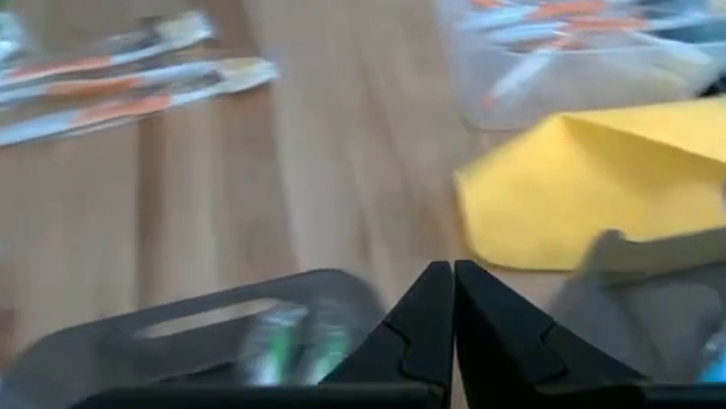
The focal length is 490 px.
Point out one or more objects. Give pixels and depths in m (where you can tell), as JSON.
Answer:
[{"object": "folded yellow cloth", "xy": [615, 180], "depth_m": 0.307}, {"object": "clear bin", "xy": [602, 25]}]

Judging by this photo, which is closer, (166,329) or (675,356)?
(166,329)

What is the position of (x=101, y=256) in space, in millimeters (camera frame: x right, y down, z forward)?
(-144, 29, 288)

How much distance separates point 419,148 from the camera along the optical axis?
0.33m

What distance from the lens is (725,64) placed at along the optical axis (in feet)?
1.01

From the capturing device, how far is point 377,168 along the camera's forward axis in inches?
12.59

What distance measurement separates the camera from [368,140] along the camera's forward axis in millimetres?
330

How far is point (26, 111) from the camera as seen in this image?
0.33m

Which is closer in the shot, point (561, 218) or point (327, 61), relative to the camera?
point (561, 218)

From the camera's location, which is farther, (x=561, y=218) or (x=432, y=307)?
(x=561, y=218)

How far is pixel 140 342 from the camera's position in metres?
0.20

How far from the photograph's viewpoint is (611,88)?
0.35 metres

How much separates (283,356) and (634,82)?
0.31 metres

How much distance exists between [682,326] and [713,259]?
50 millimetres

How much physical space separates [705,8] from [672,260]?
16.8 centimetres

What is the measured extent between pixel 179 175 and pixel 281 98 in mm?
85

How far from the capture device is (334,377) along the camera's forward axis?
0.197ft

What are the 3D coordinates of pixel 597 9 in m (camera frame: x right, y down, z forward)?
(0.168, -0.139, 0.333)
